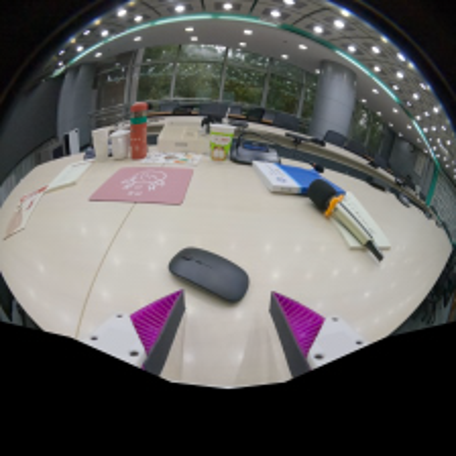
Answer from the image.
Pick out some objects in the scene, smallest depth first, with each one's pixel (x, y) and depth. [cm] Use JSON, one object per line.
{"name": "black computer mouse", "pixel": [200, 267], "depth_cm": 22.5}
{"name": "black microphone", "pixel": [322, 194], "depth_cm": 39.9}
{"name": "pink mouse pad", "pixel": [157, 186], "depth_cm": 42.1}
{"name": "white paper cup", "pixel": [100, 137], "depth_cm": 48.7}
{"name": "blue and white book", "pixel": [277, 178], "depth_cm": 49.9}
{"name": "white mug", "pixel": [121, 139], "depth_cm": 50.8}
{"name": "green snack cup", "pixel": [220, 137], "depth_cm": 53.6}
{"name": "red bottle", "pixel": [139, 149], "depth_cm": 55.5}

